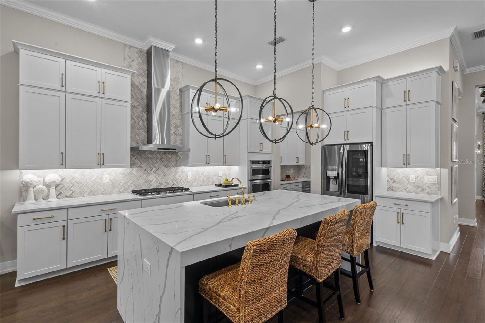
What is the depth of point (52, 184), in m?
3.20
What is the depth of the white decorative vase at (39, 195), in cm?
306.1
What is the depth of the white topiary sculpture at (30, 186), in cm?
303.3
